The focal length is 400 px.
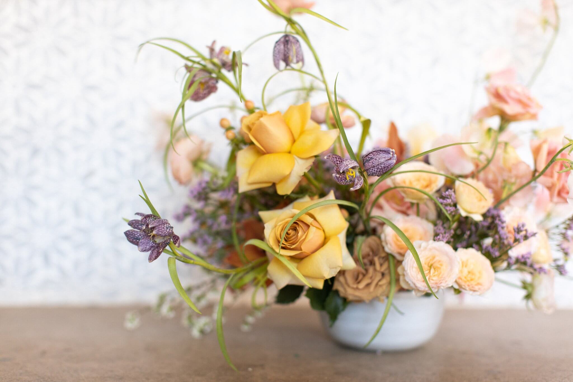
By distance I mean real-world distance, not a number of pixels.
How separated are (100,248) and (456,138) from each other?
0.77m

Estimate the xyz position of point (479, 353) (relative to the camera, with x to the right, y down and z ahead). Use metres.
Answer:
(0.31, 0.26, 0.66)

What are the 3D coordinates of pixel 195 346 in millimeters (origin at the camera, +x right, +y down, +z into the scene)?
(-154, 264, 683)

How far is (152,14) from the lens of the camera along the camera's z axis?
2.95 ft

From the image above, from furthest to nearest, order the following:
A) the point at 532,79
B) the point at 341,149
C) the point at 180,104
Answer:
the point at 532,79
the point at 341,149
the point at 180,104

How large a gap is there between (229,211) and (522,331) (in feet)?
1.96

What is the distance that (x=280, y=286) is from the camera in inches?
19.4

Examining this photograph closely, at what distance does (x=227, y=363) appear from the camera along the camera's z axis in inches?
23.7

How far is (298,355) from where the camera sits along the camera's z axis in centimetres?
64

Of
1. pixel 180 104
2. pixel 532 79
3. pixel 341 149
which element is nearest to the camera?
pixel 180 104

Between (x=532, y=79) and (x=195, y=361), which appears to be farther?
(x=532, y=79)

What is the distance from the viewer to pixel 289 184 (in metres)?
0.49

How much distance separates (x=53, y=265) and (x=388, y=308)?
77 cm

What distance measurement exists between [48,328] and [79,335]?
82 mm

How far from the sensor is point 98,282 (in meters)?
0.92

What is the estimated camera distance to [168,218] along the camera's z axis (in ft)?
3.01

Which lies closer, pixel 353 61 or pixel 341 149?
pixel 341 149

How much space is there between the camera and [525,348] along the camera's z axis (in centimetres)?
68

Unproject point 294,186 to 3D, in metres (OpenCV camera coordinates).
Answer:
(0.01, -0.01, 0.49)

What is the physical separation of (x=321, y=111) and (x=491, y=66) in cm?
34

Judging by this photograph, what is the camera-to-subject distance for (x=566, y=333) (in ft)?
2.47

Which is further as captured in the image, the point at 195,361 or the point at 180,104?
the point at 195,361

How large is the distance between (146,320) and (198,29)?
0.64 meters
